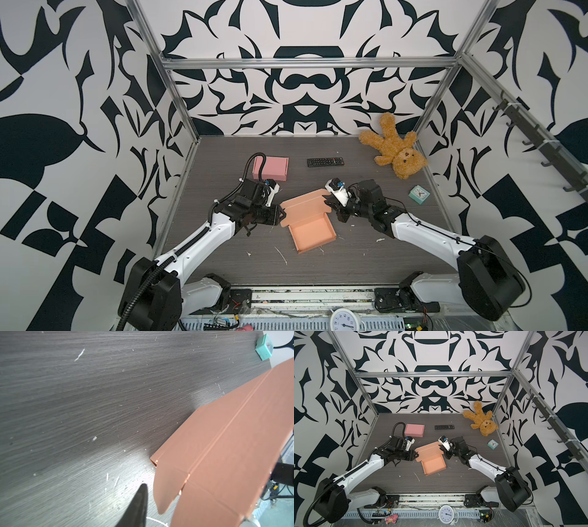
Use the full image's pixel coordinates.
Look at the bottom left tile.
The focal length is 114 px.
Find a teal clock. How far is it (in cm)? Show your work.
Location: (264, 349)
Opposite edges: (259, 337), (270, 357)
Size in pixels = sqrt((270 - 259)^2 + (357 - 337)^2) = 23 px
Physical size: about 8.2 cm
Depth = focal length * physical size / size in pixels = 114 * 8.2 / 23 = 40.6 cm
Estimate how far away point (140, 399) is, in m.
0.207
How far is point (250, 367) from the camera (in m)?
0.405
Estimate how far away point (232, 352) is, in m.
0.358
